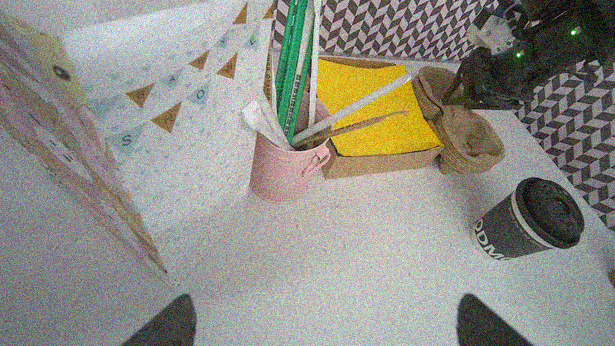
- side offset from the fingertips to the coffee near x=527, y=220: 268 millimetres to the right.
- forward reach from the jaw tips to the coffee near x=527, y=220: 207 millimetres.
